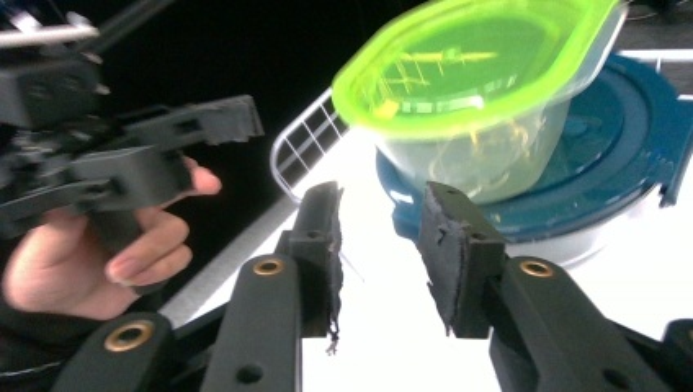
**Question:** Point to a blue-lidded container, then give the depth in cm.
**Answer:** (603, 154), 15.9 centimetres

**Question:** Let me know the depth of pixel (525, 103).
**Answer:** 11.2 centimetres.

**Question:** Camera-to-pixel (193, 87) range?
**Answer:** 106.2 centimetres.

